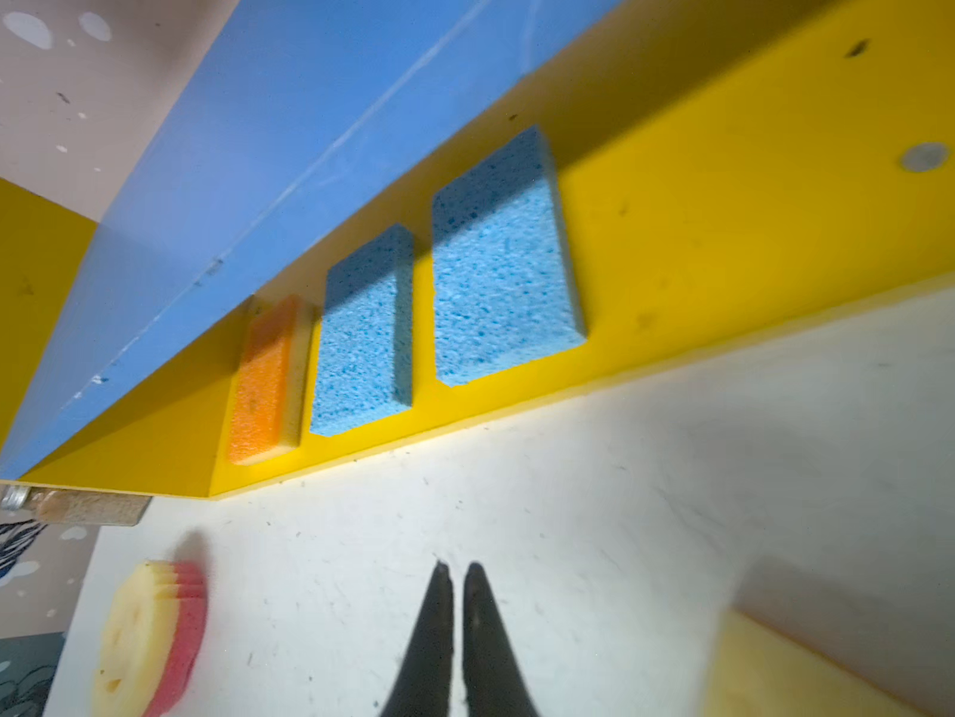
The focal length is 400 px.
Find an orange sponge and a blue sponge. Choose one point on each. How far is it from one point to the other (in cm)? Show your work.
Orange sponge: pixel (273, 362), depth ≈ 30.2 cm
Blue sponge: pixel (508, 315), depth ≈ 18.7 cm
Gap in the image plane ≈ 16.3 cm
Depth gap = 30.2 - 18.7 = 11.5 cm
Distance = √(gap in the image plane² + depth gap²) = √(16.3² + 11.5²) = 19.9 cm
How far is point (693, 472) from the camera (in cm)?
14.5
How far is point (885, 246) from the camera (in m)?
0.123
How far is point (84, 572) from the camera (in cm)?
56.7
